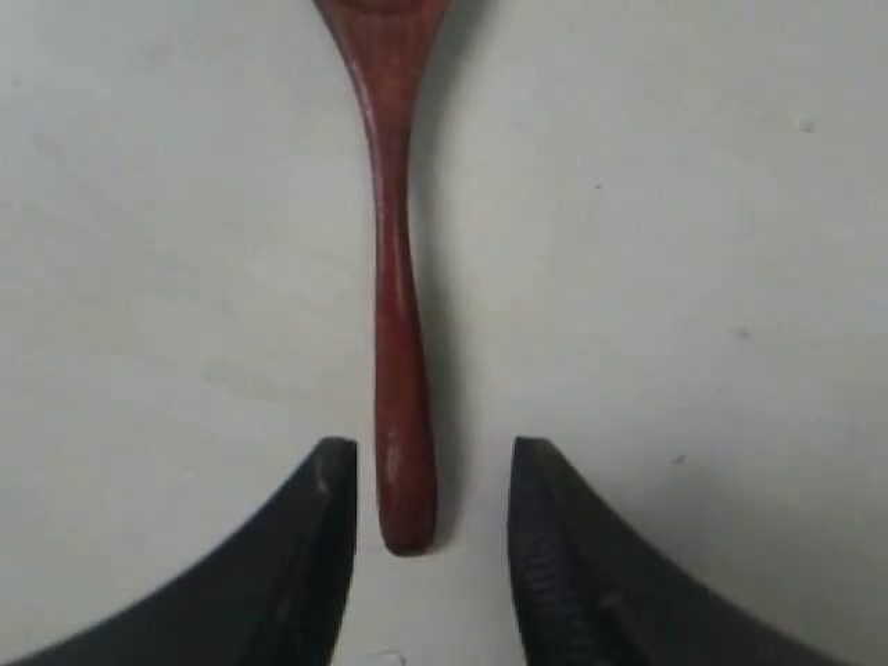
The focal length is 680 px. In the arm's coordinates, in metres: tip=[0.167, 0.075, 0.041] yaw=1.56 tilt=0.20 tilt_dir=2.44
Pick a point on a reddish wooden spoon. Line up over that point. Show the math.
Reddish wooden spoon: pixel (383, 35)
Where the gripper would land: (414, 406)
Error right in the image ~ -0.008 m
Error up in the image ~ 0.082 m
Image right, in the arm's axes = (cos(yaw), sin(yaw)) = (cos(1.56), sin(1.56)) = (0.011, 1.000)
Image up, in the arm's axes = (-sin(yaw), cos(yaw)) = (-1.000, 0.011)
Move = error right * image right + error up * image up = -0.008 * (0.011, 1.000) + 0.082 * (-1.000, 0.011) = (-0.082, -0.007) m
Target = tip + move = (0.167, 0.075) + (-0.082, -0.007) = (0.085, 0.068) m
Distance to move = sqrt((-0.082)**2 + (-0.007)**2) = 0.082 m
Lined up to begin with (within 0.02 m)? 0.082 >= 0.02, so no
